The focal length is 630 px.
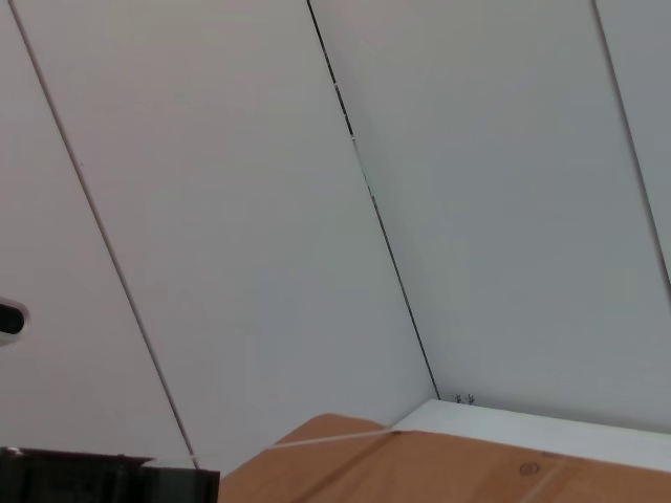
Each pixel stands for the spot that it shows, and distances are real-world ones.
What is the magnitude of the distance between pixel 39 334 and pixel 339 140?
1.596 feet

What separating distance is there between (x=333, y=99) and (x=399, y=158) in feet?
0.46

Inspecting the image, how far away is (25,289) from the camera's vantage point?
71.5 cm

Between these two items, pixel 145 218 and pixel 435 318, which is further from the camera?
pixel 435 318

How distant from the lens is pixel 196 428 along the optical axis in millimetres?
824

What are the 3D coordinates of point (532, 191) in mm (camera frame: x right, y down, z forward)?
(228, -74, 766)

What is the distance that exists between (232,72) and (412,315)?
46.2cm

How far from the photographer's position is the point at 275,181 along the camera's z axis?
35.29 inches

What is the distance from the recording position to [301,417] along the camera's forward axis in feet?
2.98

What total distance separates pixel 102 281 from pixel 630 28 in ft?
2.09

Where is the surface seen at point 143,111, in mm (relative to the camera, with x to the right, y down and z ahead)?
(-248, -176, 793)

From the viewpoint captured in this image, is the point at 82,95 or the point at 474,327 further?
the point at 474,327

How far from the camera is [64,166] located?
741 millimetres

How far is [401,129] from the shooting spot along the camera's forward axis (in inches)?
35.08

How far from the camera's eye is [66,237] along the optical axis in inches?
29.15

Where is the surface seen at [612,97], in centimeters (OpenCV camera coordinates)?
(27.8, -16.0, 66.1)

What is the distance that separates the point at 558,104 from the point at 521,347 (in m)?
0.33

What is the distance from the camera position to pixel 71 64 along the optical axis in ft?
2.45

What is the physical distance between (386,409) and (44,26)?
700mm

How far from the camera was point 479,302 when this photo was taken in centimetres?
89.2

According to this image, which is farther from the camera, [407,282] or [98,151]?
[407,282]
